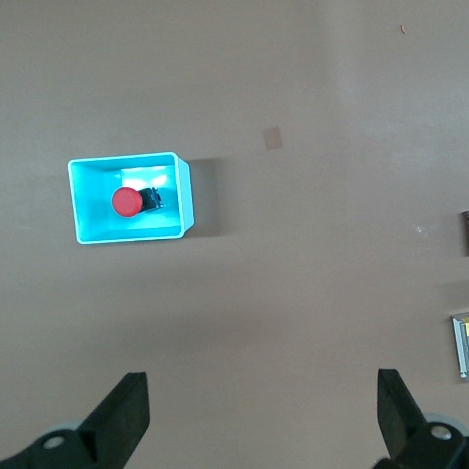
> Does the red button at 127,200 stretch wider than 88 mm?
No.
